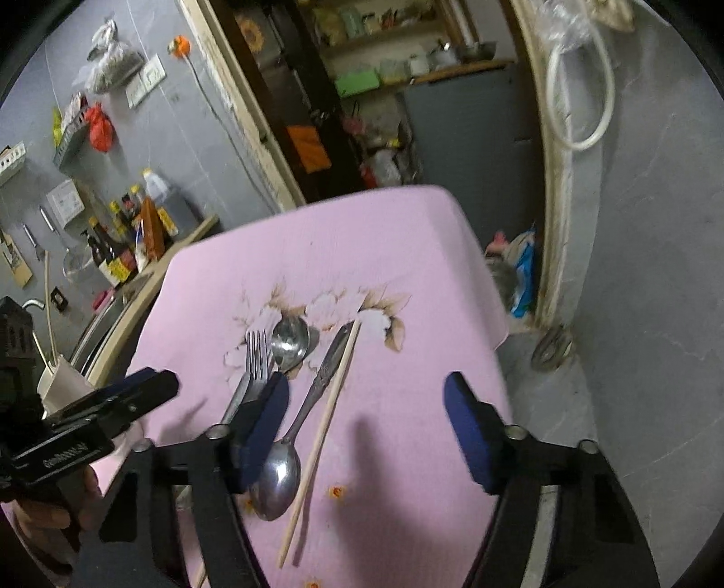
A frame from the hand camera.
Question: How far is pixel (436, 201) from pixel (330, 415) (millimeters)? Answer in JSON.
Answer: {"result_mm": 270}

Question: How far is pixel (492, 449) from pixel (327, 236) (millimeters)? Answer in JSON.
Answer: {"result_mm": 311}

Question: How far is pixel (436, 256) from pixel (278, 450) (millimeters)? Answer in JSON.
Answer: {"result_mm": 204}

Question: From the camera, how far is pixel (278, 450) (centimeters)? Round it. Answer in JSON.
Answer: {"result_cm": 16}

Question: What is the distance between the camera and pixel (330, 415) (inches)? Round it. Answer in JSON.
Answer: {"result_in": 7}

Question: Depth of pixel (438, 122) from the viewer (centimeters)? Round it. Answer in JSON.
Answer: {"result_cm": 76}

